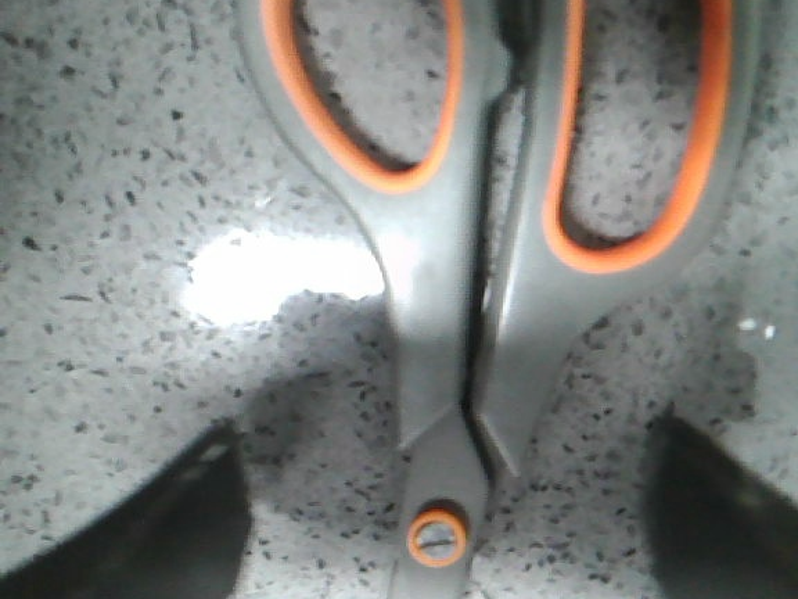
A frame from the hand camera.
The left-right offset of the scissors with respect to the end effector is 0.5 centimeters to the right.
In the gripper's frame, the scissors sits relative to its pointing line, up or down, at 1.9 centimeters up.
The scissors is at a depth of 11.9 centimeters.
